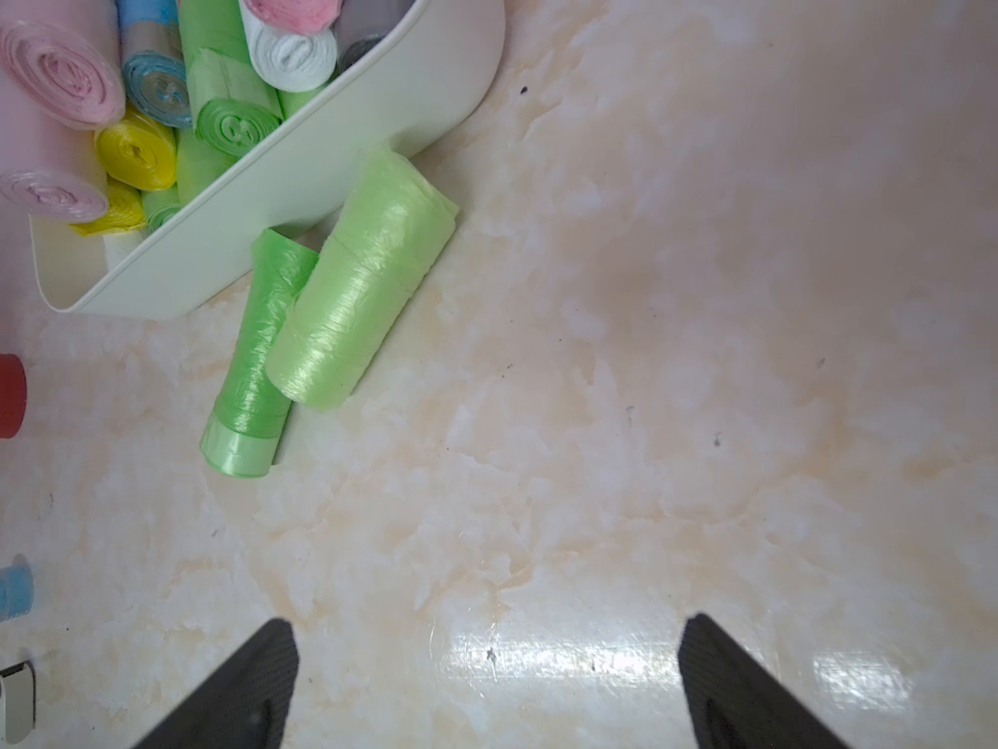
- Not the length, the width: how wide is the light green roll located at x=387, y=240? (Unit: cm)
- 4.9 cm
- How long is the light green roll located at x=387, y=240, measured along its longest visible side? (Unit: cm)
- 13.2 cm
